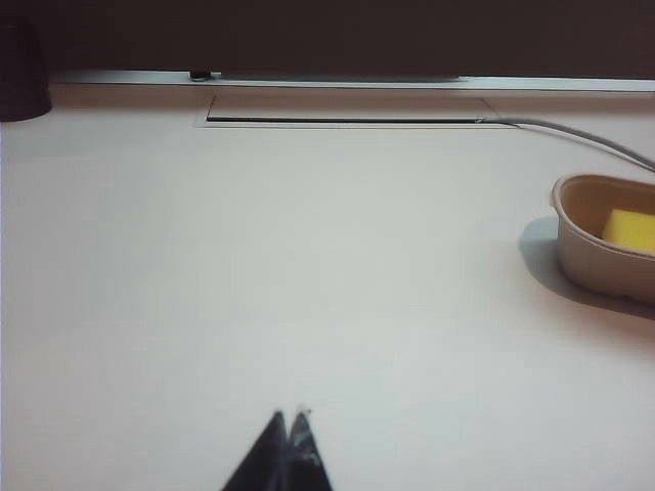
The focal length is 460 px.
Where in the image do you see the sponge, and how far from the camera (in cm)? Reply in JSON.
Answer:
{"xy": [631, 230], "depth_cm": 32.8}

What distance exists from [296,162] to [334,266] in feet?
0.579

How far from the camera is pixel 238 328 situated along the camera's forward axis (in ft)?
0.946

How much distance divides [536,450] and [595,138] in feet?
1.480

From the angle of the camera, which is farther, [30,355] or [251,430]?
[30,355]

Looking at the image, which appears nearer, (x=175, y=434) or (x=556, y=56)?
(x=175, y=434)

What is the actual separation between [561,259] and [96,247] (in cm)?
34.5

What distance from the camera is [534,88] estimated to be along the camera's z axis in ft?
2.323

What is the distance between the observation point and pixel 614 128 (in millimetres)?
587

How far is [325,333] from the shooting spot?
287 mm

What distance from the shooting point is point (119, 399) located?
0.244 meters

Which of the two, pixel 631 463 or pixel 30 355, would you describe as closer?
pixel 631 463

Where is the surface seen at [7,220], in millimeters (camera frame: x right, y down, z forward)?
(-265, -21, 376)

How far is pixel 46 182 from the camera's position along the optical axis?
1.406 ft

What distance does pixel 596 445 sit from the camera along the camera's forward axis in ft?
0.762

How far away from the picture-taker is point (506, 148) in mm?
525

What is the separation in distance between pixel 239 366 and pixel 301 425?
2.03 inches

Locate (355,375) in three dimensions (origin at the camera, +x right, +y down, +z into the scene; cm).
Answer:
(1.1, 7.3, 26.2)
